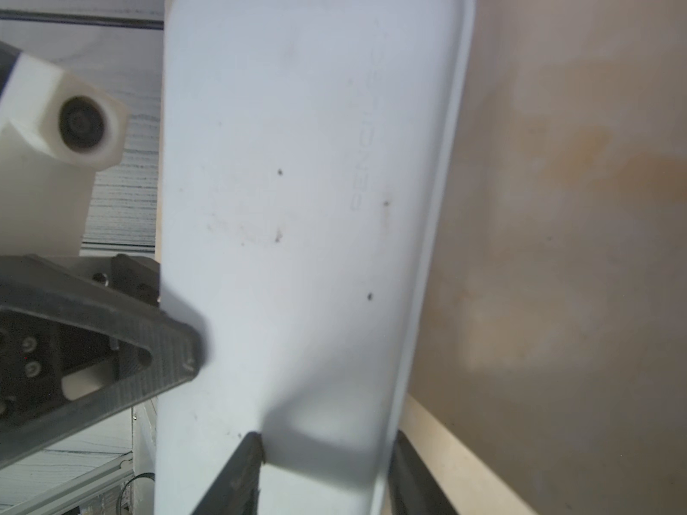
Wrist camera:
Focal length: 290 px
- point (536,45) distance from viewpoint (metres): 0.077
- point (159,349) distance from viewpoint (metres): 0.082
- point (388,137) distance from viewpoint (metres): 0.073
- point (641,368) distance from viewpoint (metres): 0.069
- point (480,111) distance from viewpoint (metres): 0.087
- point (232,167) distance from viewpoint (metres): 0.083
- point (10,99) depth from viewpoint (metres): 0.087
